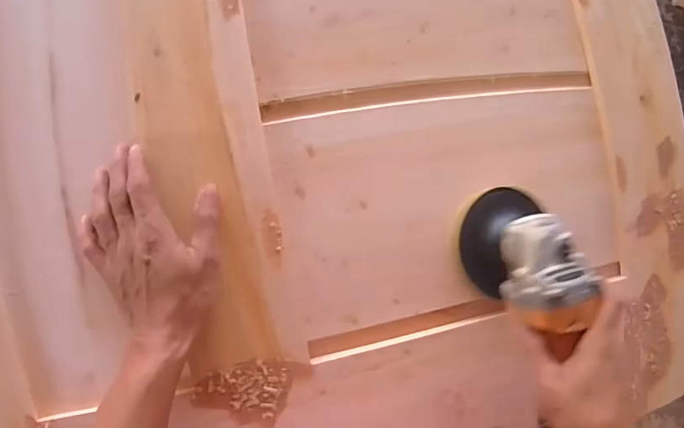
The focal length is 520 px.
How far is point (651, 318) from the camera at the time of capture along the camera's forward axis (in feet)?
1.674

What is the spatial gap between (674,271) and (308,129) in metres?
0.449

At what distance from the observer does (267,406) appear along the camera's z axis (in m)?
0.428

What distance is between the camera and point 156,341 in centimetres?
36.7

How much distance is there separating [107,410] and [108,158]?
20.7 centimetres

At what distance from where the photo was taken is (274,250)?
43.2 cm

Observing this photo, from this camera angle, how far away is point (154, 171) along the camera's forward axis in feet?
1.365

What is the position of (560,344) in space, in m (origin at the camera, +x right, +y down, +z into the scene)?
(0.177, 0.102, 0.378)

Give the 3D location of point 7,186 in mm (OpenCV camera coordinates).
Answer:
(-305, -34, 397)

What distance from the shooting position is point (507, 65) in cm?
49.1

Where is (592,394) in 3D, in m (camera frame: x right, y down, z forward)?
(0.190, 0.133, 0.338)

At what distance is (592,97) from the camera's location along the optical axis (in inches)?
19.94

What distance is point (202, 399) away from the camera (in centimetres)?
42.0

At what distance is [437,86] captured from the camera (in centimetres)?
47.7
